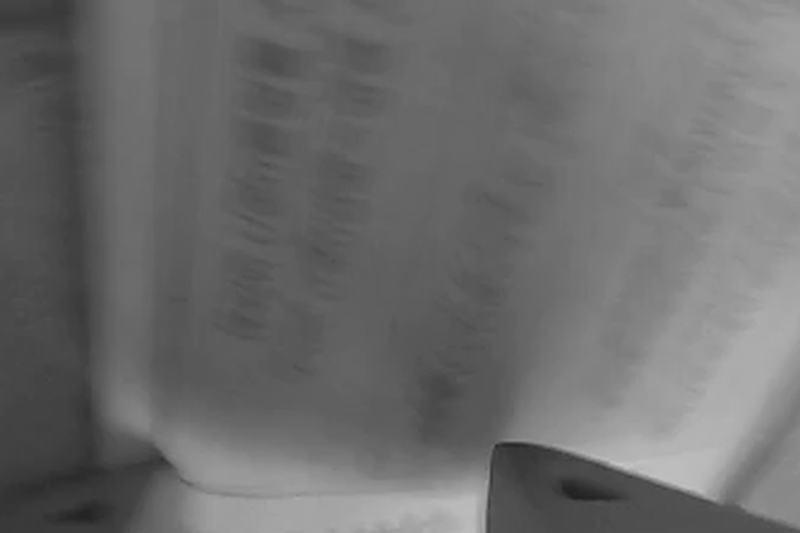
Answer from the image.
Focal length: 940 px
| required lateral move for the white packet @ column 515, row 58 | right |
